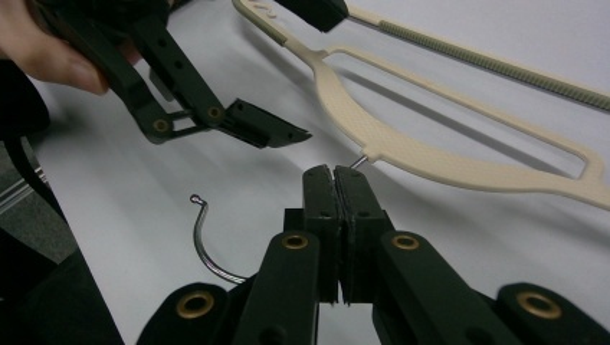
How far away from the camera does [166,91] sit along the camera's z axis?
0.138 metres

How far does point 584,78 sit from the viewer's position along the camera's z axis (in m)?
0.175

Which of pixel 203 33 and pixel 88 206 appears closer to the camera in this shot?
pixel 88 206

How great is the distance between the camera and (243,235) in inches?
6.41

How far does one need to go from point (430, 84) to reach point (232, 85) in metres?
0.135

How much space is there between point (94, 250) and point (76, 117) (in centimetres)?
12.1

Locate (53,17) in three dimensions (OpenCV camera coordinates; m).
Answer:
(-0.094, -0.059, 0.117)

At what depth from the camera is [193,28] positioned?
0.274m

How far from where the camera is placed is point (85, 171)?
0.674 feet

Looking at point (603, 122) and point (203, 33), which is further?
point (203, 33)

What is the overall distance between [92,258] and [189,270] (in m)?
0.060

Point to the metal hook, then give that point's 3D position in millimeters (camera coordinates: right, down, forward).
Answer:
(199, 243), at (-55, 37, 164)

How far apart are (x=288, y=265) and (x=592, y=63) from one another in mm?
222

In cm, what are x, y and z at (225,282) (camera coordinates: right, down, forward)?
(-3.7, 5.2, 14.7)

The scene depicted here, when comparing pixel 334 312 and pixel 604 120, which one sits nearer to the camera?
pixel 334 312

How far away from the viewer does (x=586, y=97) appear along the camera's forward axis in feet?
0.559

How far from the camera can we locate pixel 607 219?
132mm

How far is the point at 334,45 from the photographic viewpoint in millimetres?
219
